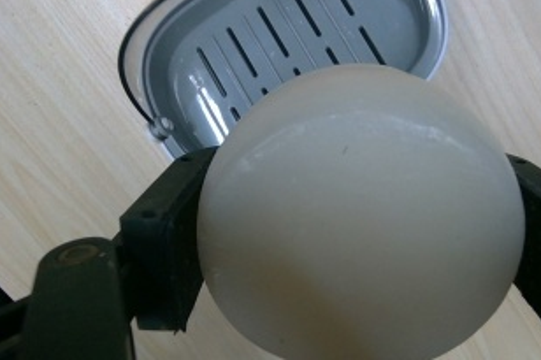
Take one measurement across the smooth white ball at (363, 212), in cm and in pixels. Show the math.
True size ≈ 6.3 cm
Edges: (199, 212), (522, 212)
Size in the image = 522 - 199 = 323 px
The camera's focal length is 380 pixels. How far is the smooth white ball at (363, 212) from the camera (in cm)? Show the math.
Depth = focal length × true size / size in the image = 380 × 6.3 / 323 = 7.4 cm
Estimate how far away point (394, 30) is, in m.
0.180
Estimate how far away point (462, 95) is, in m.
0.204
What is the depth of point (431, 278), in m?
0.073
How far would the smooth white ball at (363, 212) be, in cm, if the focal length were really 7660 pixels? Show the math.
Depth = focal length × true size / size in the image = 7660 × 6.3 / 323 = 149.4 cm
